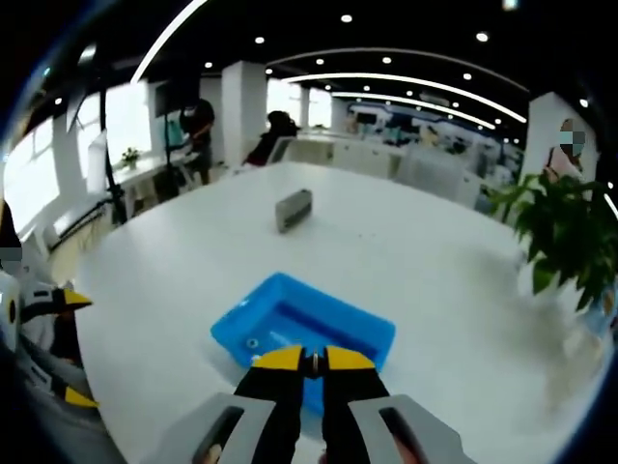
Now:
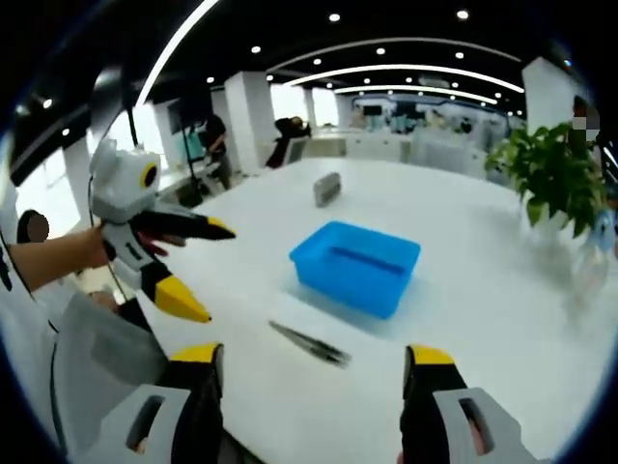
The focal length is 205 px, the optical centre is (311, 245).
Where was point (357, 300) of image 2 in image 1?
hidden
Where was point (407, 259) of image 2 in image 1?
[379, 341]
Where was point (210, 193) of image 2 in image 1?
[184, 184]
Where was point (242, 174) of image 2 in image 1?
[225, 165]
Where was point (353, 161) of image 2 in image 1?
[335, 172]
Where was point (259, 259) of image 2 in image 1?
[191, 303]
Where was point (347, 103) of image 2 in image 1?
[342, 108]
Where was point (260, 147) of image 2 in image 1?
[245, 141]
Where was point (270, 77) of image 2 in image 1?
[269, 71]
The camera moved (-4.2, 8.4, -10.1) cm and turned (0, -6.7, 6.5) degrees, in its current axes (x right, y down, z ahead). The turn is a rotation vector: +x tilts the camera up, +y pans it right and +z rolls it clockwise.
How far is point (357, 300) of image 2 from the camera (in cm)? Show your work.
Same point in image 1: hidden, so can't triangulate
Depth: about 26.7 cm
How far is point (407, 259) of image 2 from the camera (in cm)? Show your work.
Same point in image 1: (379, 341)
Lens distortion: too large to triangulate
Depth: about 31.3 cm
